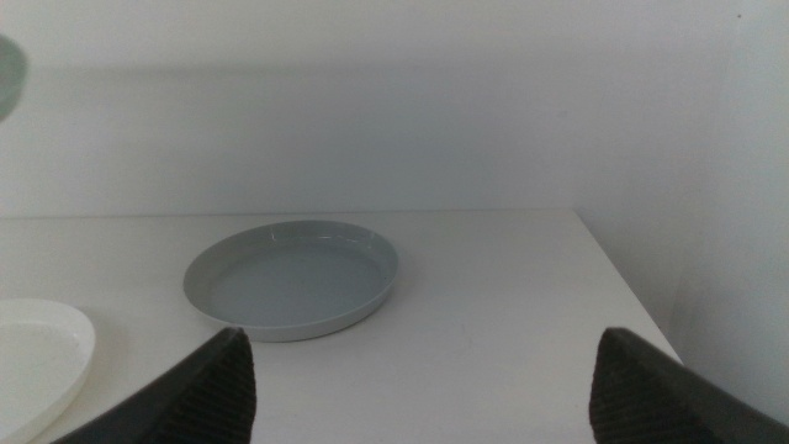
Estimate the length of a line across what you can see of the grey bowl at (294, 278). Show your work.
Physical size ≈ 18.2 cm
Edges: (188, 298), (397, 263)
Size in the image = √((397 − 188)² + (298 − 263)²) = 212 px
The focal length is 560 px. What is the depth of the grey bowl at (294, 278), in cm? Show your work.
Depth = focal length × physical size ÷ size in the image = 560 × 18.2 ÷ 212 = 48.1 cm
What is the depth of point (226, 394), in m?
0.101
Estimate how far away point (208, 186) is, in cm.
63.5
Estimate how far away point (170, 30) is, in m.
0.561
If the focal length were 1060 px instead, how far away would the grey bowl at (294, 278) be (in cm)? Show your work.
Depth = focal length × physical size ÷ size in the image = 1060 × 18.2 ÷ 212 = 91.0 cm
